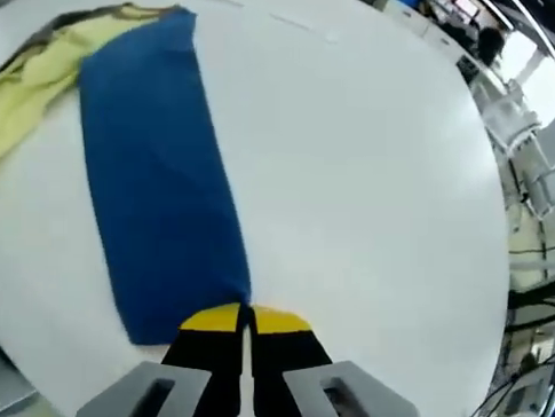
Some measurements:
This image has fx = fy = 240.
Could you tell me how far apart the surface at 426,108 and the surface at 322,54 really are? Tell me briefly.
Somewhere around 197mm.
Which one is deeper in the image, the worktop at 365,154 or the surface at 267,314? Answer in a sentence.
The worktop at 365,154 is farther.
i need the depth for the surface at 113,313
Tell me briefly.
Roughly 116mm from the viewpoint.
Which is the closer of the two, the surface at 326,80 or the blue sleeve at 156,170? Answer in a sentence.
The closer one is the blue sleeve at 156,170.
